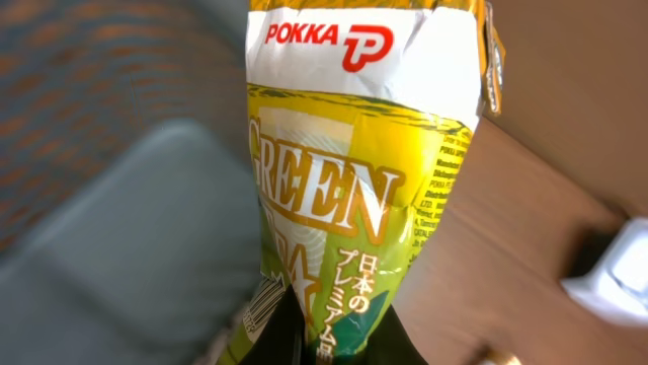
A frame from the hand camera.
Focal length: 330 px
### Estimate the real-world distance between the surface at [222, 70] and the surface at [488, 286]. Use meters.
0.493

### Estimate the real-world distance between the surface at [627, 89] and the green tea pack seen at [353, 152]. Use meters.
0.484

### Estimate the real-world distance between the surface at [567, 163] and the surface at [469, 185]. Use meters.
0.175

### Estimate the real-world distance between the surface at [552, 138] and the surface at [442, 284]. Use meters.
0.284

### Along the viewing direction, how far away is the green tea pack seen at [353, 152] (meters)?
0.063

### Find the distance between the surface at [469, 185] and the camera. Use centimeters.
50.3

